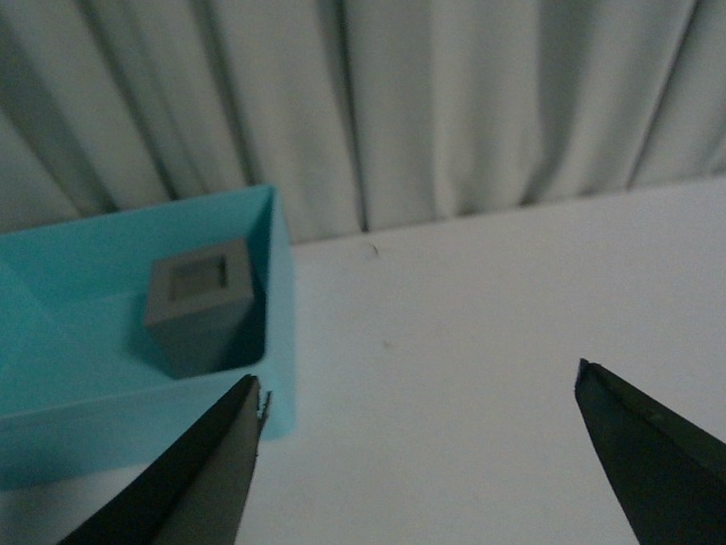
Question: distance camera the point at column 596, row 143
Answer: 49.7 centimeters

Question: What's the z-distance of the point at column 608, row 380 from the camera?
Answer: 8.9 centimeters

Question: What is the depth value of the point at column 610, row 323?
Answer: 40.9 centimeters

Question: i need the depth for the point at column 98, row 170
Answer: 44.8 centimeters

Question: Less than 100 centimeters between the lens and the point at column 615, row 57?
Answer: yes

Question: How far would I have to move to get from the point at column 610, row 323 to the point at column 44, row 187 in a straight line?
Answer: 57.8 centimeters

